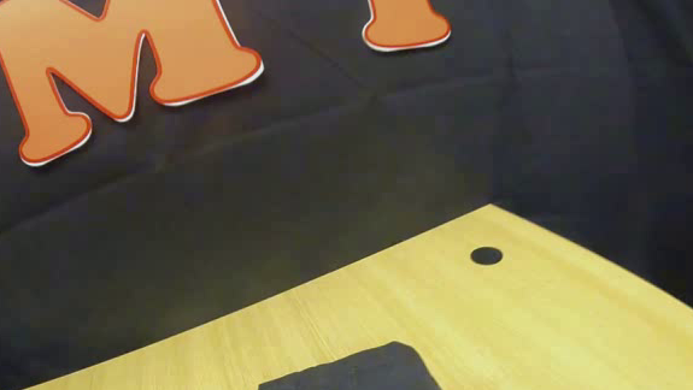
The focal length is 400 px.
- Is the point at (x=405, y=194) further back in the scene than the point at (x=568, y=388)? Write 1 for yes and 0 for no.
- 1
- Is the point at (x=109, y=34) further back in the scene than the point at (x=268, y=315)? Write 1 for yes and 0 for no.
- 0
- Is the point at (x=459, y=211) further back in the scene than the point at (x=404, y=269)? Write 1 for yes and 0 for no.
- 1
